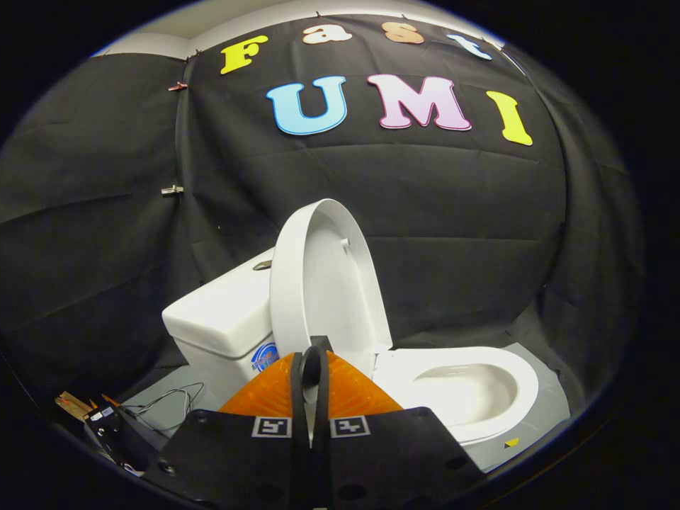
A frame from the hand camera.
- Farther one, the surface at (265, 107) or the tank? Don't guess: give "not visible" if it isn't shown.
- The surface at (265, 107)
- How far into the scene is the surface at (132, 357), counting from the camera, in centimetres?
- 61 centimeters
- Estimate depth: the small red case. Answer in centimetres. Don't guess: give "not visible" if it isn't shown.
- not visible
